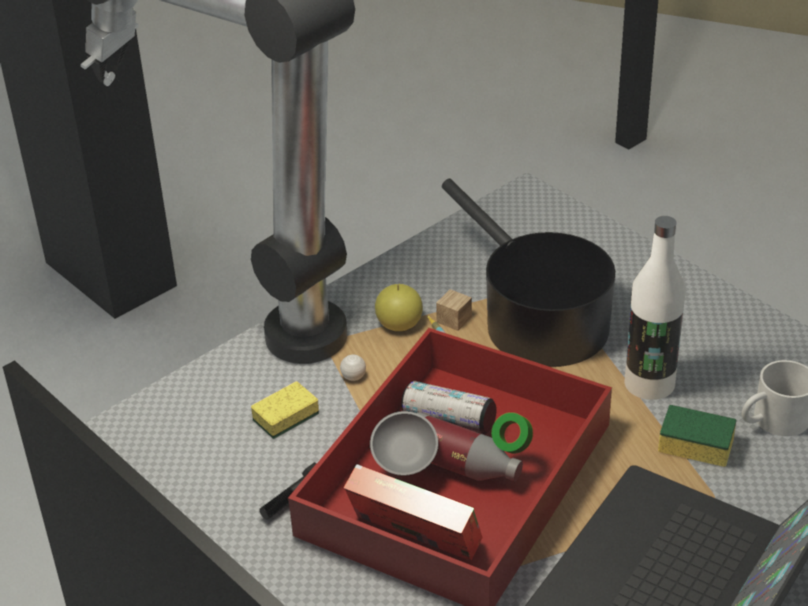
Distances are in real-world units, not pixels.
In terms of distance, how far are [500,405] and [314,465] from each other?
1.010ft

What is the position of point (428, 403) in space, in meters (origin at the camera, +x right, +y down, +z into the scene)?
(0.035, 0.146, 2.150)

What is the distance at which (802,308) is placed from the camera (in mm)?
3780

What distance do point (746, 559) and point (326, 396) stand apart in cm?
67.1

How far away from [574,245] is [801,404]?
453 millimetres

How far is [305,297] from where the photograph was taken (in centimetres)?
225.5

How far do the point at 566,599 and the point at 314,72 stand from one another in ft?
2.532

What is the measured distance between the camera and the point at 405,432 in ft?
6.862

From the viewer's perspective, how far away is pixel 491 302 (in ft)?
7.481

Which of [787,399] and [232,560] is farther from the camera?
[787,399]

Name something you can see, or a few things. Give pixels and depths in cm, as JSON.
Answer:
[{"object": "bowl", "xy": [404, 443], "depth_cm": 208.4}, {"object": "box", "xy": [414, 512], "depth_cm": 193.7}]

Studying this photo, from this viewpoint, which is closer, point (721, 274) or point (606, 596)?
point (606, 596)

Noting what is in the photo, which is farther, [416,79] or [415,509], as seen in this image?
[416,79]

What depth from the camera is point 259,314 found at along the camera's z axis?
3.828 m

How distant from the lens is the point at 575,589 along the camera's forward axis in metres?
1.923

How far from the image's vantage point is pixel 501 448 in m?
2.064

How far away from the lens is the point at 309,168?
2.092 metres

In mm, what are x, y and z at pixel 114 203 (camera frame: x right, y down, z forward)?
(-716, -244, 3645)
